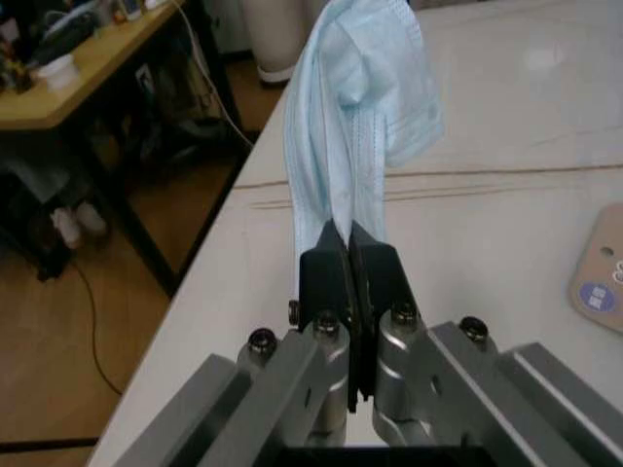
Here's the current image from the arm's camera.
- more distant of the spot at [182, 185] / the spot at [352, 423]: The spot at [182, 185].
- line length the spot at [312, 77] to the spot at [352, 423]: 17 centimetres.
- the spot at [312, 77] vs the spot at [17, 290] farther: The spot at [17, 290].
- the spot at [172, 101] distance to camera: 199 centimetres.
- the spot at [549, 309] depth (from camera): 24 centimetres.
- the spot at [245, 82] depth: 241 centimetres.
